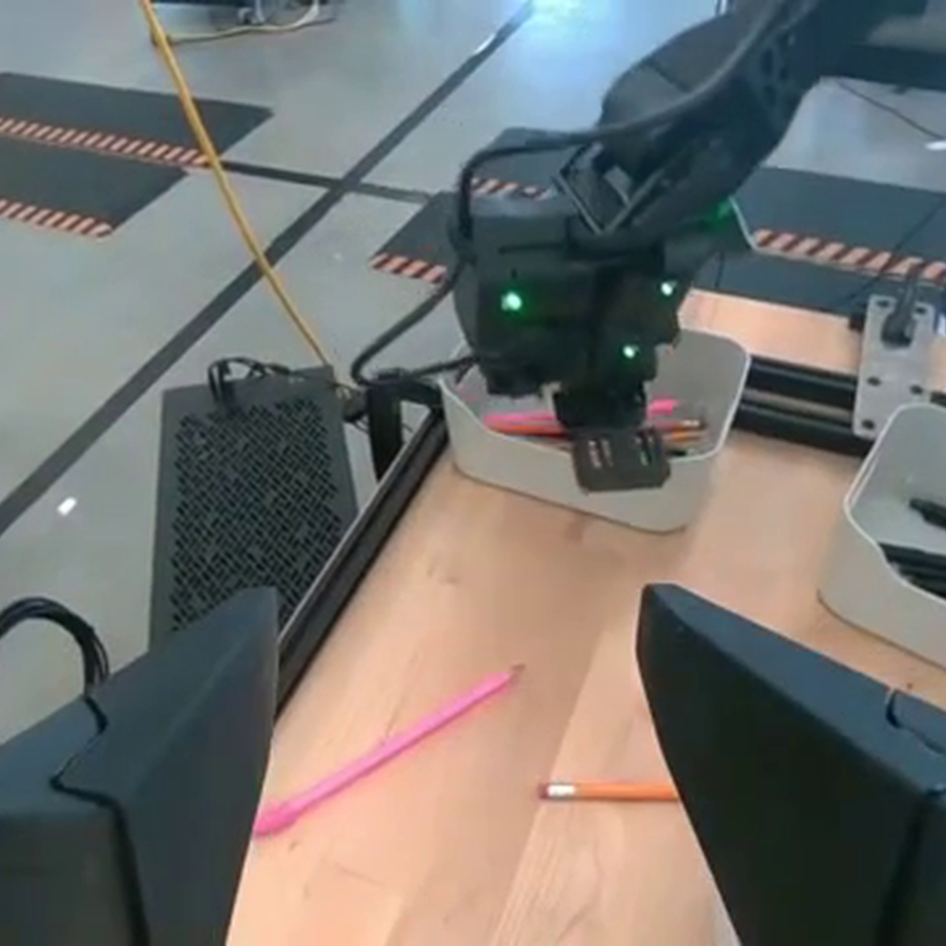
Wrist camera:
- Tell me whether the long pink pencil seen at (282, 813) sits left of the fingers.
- Yes
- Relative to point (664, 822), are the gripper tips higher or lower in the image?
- Higher
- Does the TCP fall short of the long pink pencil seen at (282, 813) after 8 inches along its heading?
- Yes
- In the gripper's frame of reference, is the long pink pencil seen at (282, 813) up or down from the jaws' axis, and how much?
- 10.8 inches down
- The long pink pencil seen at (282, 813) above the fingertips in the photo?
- No
